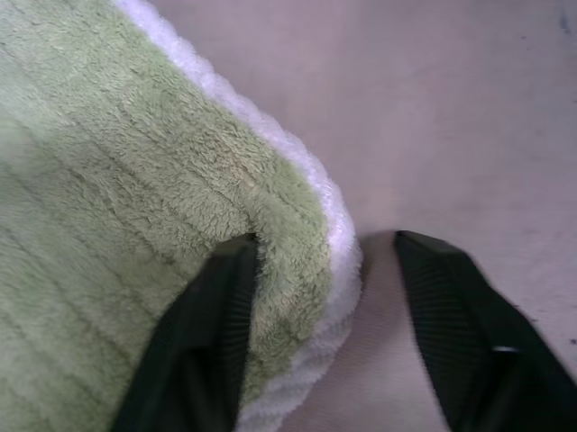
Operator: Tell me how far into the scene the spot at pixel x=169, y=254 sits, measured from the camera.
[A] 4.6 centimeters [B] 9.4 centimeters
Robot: B
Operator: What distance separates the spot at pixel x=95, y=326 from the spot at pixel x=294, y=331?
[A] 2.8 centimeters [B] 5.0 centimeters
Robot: B
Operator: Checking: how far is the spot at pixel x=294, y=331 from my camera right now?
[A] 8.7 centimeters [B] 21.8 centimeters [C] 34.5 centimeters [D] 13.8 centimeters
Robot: A
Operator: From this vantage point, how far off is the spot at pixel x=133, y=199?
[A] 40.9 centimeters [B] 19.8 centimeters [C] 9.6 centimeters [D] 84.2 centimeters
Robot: C
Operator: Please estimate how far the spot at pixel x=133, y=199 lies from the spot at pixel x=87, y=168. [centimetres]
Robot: 1.6 centimeters
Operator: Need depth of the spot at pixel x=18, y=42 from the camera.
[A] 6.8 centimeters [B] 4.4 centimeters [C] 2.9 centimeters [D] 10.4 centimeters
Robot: D
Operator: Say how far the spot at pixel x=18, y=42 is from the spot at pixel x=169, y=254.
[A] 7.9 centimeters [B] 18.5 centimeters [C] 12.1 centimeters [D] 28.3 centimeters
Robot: A
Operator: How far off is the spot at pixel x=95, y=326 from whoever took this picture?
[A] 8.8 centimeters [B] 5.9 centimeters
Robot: A
